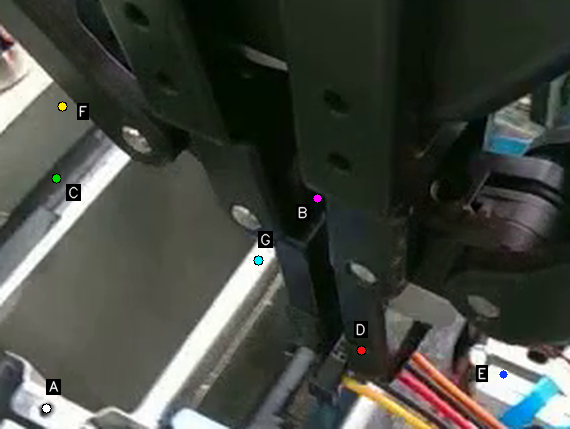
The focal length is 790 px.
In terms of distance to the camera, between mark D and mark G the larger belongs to mark G.
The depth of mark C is 19.0cm.
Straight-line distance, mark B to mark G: 5.8cm.
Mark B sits 13.3cm from the camera.
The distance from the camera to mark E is 31.5cm.
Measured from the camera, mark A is 17.0cm away.
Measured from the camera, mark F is 19.9cm away.
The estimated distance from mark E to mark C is 20.2cm.
